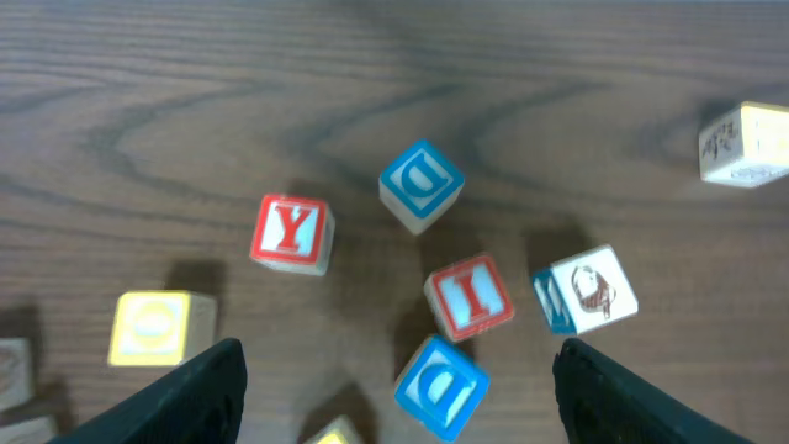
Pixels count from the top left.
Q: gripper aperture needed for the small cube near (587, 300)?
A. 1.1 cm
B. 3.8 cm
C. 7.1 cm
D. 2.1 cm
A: B
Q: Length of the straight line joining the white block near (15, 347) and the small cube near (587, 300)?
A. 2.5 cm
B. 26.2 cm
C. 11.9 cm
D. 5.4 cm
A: B
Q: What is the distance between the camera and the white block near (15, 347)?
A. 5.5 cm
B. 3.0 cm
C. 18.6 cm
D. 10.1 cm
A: C
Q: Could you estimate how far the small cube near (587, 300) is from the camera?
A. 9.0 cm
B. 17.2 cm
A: B
